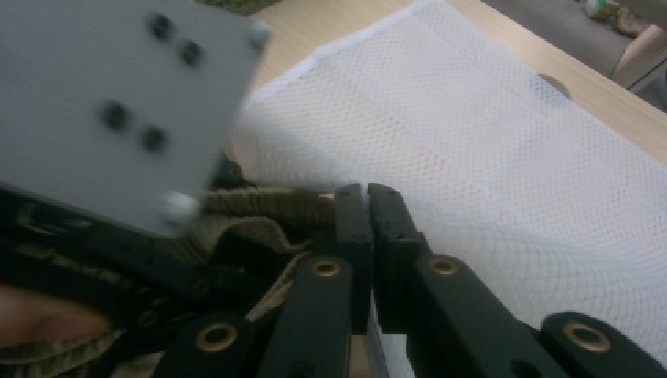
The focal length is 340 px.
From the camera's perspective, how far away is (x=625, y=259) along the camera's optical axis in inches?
10.16

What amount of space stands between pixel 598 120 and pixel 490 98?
4.67 inches

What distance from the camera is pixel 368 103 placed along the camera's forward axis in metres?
0.299

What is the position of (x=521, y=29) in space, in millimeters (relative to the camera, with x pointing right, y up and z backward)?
(222, 188, -400)

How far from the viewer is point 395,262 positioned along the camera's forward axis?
77mm

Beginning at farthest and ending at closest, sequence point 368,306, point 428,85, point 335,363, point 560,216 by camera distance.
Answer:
point 428,85
point 560,216
point 368,306
point 335,363

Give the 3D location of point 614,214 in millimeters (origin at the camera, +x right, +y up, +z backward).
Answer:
(232, -22, -279)

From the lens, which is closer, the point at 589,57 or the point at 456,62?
the point at 456,62

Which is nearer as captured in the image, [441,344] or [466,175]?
[441,344]

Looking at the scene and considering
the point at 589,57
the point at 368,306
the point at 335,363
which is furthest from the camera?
the point at 589,57

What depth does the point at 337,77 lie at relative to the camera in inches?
12.15

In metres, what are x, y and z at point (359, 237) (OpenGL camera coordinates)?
(0.006, -0.011, -0.081)

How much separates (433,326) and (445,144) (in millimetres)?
250

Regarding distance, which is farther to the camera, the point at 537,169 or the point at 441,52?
the point at 441,52

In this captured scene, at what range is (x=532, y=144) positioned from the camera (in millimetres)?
307

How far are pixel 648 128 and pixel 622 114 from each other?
0.029m

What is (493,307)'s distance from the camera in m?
0.058

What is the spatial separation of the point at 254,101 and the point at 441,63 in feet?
0.626

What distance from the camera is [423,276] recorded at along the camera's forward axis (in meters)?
0.066

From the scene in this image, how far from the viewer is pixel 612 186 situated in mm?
295

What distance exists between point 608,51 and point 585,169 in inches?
75.84

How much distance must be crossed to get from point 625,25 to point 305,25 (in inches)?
85.28

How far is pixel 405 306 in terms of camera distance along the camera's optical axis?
3.06 inches
